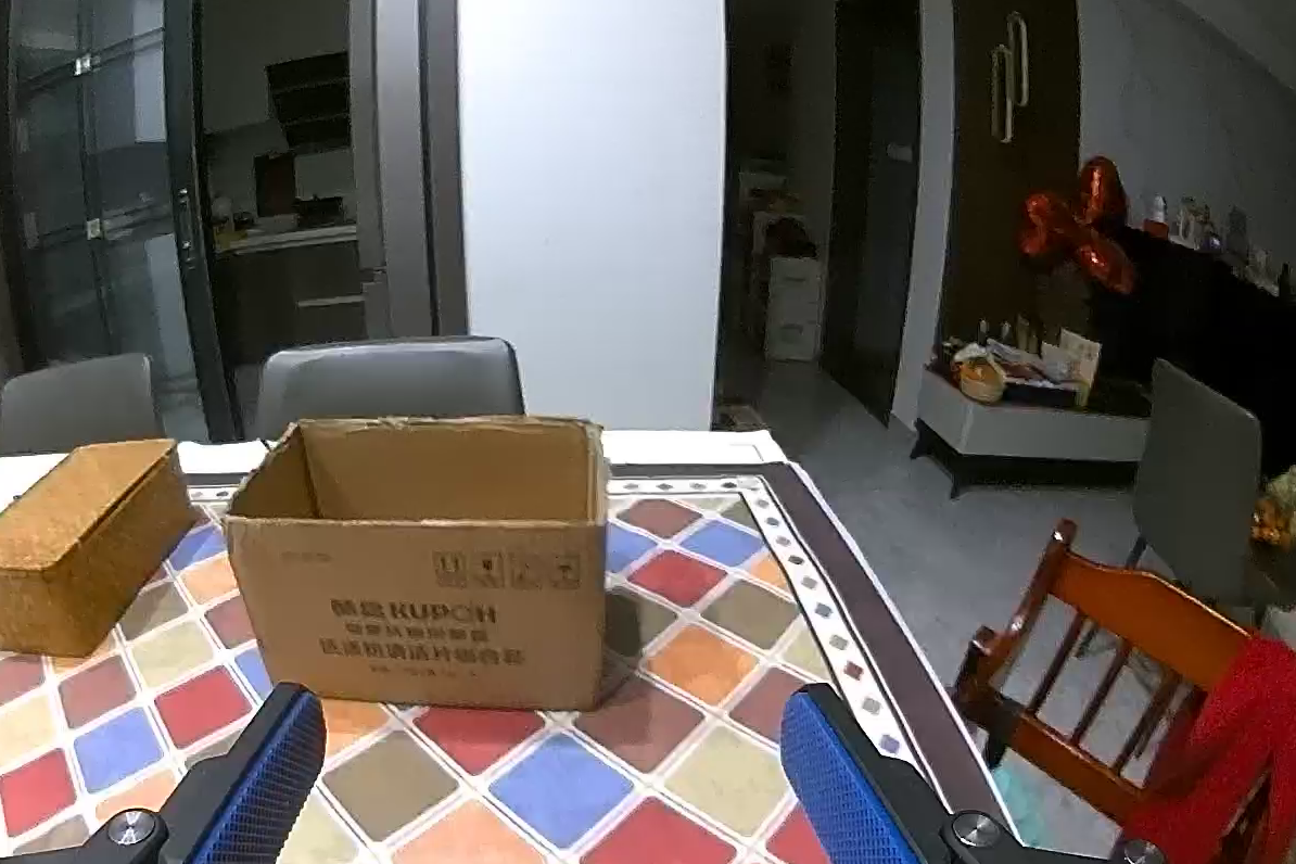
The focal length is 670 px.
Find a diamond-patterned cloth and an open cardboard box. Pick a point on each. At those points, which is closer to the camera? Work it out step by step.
Diamond-patterned cloth: pixel (576, 840), depth ≈ 34.3 cm
Open cardboard box: pixel (424, 612), depth ≈ 38.9 cm
Compare the depths: 34.3 < 38.9
Closer to the camera: diamond-patterned cloth
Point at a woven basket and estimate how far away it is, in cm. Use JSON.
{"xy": [72, 553], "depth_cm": 44.6}
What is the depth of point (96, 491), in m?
0.53
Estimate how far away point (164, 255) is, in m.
1.54
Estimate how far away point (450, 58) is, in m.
1.23
